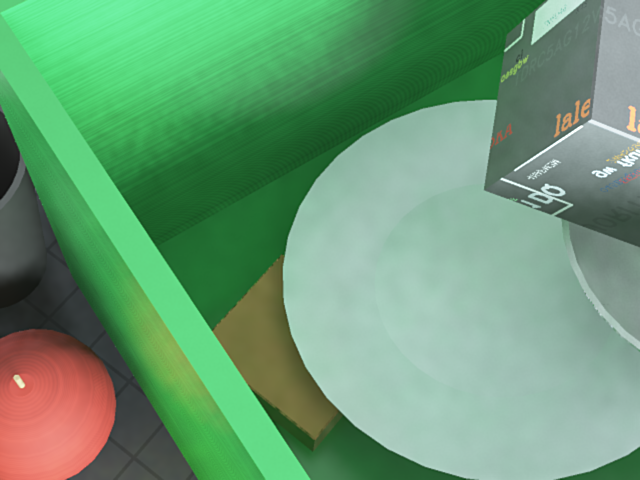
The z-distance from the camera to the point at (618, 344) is 19 inches.
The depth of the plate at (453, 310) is 20 inches.
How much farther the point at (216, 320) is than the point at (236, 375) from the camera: 9 inches.
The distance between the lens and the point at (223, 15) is 16 inches.
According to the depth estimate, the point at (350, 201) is 21 inches from the camera.
